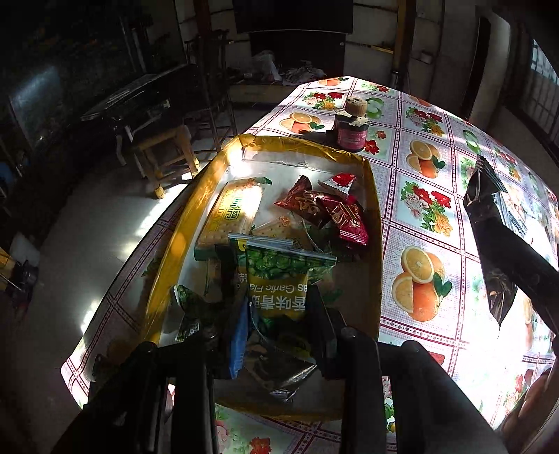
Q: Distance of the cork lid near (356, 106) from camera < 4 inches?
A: No.
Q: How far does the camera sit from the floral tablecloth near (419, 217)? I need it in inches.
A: 9.8 inches.
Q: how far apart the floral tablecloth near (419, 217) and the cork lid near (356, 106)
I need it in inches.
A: 7.2 inches.
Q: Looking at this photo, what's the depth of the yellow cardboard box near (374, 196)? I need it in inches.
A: 8.7 inches.
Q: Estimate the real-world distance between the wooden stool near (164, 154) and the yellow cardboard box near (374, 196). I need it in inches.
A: 67.1 inches.
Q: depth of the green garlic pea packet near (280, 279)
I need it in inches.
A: 4.4 inches.
